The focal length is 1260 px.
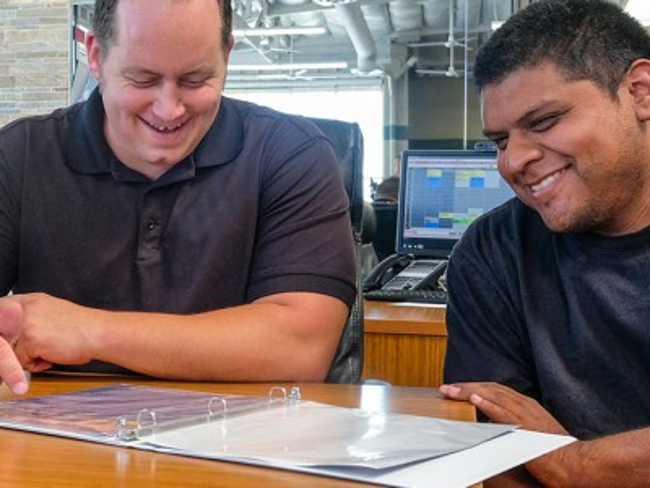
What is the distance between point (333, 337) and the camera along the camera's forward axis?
4.59 ft

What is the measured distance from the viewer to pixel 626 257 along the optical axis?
58.7 inches

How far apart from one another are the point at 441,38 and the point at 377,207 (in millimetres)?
5505

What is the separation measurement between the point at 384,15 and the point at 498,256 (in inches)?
345

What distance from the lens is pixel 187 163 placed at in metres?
1.57

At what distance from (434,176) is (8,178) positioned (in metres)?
2.09

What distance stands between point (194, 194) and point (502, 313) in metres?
0.39

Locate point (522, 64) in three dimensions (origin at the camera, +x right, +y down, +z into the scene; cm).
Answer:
(22, -21, 150)

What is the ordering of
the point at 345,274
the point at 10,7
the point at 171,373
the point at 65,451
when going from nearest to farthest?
1. the point at 65,451
2. the point at 171,373
3. the point at 345,274
4. the point at 10,7

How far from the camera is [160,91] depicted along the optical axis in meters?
1.50

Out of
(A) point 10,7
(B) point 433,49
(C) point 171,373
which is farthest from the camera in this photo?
(B) point 433,49

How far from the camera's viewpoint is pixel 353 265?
4.97ft

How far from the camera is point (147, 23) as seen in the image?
1448mm

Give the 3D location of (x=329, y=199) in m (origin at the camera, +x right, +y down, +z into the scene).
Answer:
(0.00, -0.06, 1.57)

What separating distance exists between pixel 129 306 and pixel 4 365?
20.6 inches

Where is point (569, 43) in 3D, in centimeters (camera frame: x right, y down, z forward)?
(27, -23, 149)

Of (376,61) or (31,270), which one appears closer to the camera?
(31,270)

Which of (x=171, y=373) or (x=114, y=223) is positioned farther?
(x=114, y=223)

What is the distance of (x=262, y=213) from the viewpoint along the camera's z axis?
61.7 inches

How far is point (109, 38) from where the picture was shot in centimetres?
151

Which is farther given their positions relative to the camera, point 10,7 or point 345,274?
point 10,7

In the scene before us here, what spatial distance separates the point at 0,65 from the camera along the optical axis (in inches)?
200

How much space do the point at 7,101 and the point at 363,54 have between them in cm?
633
